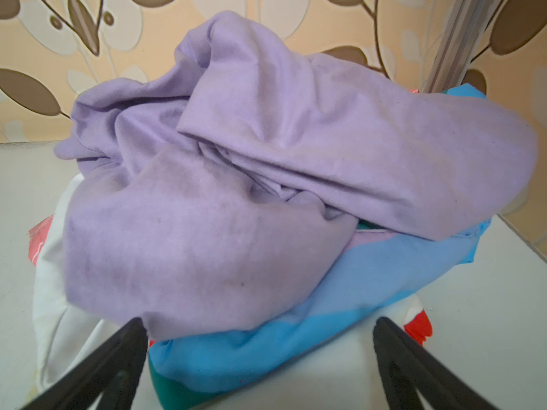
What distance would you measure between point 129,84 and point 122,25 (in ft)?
1.03

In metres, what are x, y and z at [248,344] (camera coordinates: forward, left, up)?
(0.109, 0.012, -0.061)

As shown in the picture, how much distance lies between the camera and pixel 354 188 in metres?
0.13

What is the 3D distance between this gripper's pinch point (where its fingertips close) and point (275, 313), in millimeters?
16

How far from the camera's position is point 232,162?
0.449ft

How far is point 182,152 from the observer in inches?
5.13

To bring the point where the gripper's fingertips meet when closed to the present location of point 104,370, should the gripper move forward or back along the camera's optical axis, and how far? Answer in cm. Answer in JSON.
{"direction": "back", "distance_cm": 2.7}

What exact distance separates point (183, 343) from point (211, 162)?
88 millimetres

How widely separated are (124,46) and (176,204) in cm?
42.2

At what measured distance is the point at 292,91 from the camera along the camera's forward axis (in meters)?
0.15

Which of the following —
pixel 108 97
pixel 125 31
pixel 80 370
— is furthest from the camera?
pixel 125 31

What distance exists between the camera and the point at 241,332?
0.11 m

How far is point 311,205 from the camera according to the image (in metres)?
0.13

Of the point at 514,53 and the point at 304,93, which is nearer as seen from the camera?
the point at 304,93

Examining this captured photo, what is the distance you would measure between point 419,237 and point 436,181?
31mm

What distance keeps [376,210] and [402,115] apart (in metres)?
0.08

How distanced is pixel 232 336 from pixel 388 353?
0.217 feet

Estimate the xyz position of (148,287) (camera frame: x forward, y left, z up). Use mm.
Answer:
(99, 55, -34)

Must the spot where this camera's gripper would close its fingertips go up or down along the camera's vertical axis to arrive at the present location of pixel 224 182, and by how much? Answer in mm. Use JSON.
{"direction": "up", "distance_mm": 59}

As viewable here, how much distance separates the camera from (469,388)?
0.216 feet

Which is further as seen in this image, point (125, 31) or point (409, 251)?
point (125, 31)

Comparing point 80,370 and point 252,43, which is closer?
point 80,370

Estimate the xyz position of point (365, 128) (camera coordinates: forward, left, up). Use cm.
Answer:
(14.8, -5.7, 4.5)

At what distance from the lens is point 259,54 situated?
0.481 ft

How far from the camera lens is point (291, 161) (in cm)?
12.8

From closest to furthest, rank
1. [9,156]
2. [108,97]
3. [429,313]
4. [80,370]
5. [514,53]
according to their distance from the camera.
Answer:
1. [80,370]
2. [108,97]
3. [429,313]
4. [514,53]
5. [9,156]

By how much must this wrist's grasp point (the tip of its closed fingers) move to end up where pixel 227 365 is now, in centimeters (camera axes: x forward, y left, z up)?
(1.1, 1.4, -2.0)
